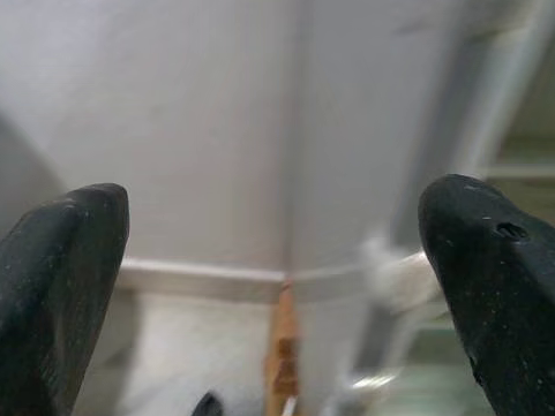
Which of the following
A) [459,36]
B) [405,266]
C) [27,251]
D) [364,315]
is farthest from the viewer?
[364,315]

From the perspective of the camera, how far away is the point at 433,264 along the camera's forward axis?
10.0 centimetres

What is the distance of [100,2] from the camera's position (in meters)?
0.597

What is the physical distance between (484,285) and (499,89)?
120 millimetres

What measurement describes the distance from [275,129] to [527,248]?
27.09 inches

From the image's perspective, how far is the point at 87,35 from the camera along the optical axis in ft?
2.067

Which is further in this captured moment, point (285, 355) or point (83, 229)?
point (285, 355)

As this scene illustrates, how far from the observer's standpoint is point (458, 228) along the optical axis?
87 millimetres

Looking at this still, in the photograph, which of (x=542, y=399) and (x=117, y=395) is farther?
(x=117, y=395)

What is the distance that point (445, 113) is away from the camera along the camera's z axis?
0.605ft

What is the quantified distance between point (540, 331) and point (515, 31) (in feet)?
0.418

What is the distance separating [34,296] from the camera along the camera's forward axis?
5.9 centimetres

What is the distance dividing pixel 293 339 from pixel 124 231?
67.1cm

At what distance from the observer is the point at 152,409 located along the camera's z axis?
837 millimetres

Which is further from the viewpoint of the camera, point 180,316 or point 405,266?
point 180,316

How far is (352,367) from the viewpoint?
1.078 feet

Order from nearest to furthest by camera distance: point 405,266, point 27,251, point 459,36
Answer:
1. point 27,251
2. point 459,36
3. point 405,266

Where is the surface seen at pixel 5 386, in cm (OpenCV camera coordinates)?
(-3.3, 2.2, 5.7)

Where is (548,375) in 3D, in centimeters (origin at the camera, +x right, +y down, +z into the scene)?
(3.6, 2.2, 6.7)

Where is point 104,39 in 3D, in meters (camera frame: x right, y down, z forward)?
(-0.241, -0.234, 0.633)

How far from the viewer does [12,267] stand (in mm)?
61

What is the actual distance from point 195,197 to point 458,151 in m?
0.663

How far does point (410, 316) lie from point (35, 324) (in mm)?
243
